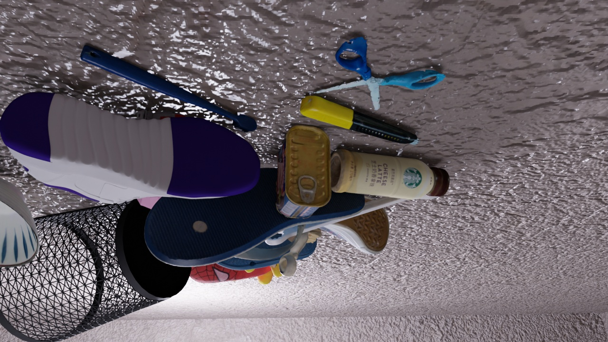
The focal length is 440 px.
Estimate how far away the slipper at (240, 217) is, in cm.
55.0
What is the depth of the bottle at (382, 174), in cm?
58.2
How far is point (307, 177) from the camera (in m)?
0.489
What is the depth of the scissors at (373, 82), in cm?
42.0
